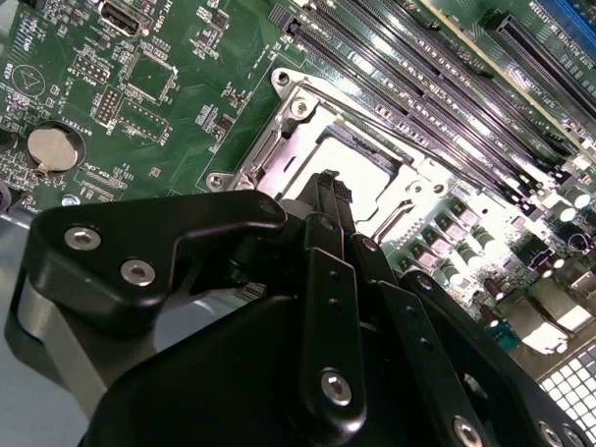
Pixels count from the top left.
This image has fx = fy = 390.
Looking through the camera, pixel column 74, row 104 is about 16.1 cm away.
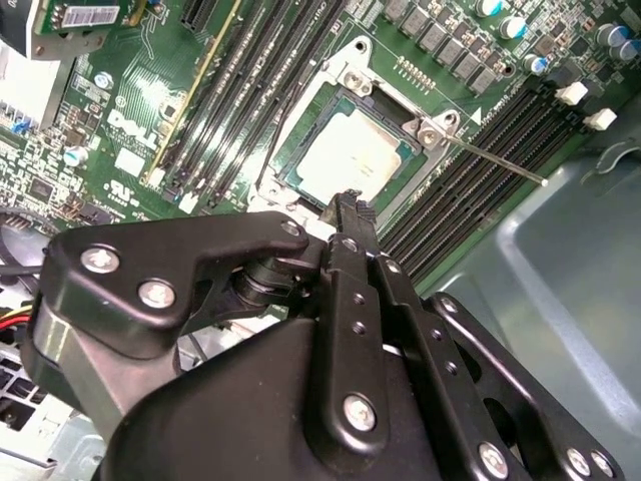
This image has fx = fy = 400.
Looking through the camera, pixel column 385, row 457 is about 6.6 cm away.
